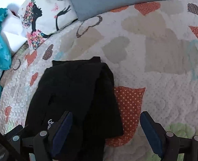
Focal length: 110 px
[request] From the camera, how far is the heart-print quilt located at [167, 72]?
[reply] 5.6in.
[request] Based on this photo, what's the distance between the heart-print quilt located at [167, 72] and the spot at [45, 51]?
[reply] 18.1in.
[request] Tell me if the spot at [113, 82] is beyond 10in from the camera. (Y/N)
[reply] N.
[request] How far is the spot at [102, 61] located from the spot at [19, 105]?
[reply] 15.2in.
